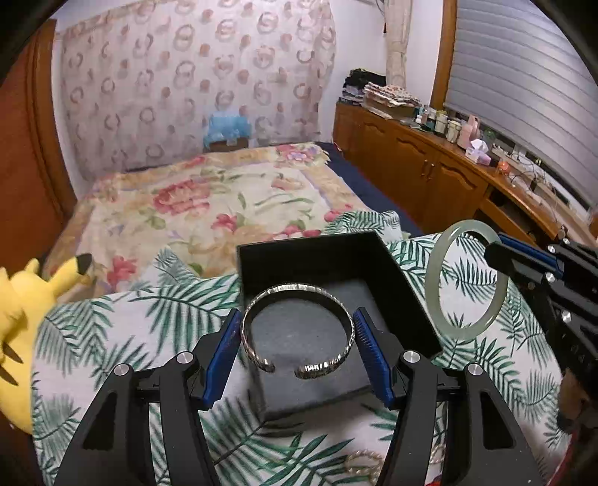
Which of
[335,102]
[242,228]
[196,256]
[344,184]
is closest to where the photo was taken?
[196,256]

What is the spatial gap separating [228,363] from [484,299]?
1.025ft

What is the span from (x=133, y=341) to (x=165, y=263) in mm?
412

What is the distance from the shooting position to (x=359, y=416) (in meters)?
0.144

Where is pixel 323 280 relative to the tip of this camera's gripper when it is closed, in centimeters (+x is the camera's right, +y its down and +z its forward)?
(2.5, -0.9, 9.5)

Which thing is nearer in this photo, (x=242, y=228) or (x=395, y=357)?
(x=395, y=357)

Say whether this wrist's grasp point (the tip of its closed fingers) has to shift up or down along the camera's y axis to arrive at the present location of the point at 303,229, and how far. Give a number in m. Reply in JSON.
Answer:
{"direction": "up", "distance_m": 0.114}

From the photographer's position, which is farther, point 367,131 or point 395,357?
point 367,131

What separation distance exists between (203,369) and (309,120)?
211.0 cm

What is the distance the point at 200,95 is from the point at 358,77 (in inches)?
51.02

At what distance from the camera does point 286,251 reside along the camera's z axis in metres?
0.194

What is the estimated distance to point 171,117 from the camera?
1.355 m

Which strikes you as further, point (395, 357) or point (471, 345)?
point (471, 345)

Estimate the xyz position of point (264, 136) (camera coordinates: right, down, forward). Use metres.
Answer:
(-0.296, -1.008, 1.771)

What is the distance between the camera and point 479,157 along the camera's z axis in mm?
868

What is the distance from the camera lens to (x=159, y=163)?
1563 mm

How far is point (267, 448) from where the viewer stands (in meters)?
0.122

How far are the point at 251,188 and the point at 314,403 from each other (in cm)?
90.1

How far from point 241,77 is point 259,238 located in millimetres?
1541

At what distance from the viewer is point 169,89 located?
3.914 feet

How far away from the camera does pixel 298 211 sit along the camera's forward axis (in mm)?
804

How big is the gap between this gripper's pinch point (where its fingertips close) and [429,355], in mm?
105

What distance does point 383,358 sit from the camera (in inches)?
2.98

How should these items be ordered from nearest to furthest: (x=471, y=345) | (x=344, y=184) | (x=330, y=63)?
(x=471, y=345) < (x=344, y=184) < (x=330, y=63)

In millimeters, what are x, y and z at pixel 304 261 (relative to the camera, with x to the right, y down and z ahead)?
(5, 7, 206)

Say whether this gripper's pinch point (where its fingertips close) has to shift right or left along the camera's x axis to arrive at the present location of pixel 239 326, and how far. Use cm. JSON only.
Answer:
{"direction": "left", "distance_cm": 2.9}

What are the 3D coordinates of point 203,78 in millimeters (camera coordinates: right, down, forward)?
(-729, -1337, 1255)
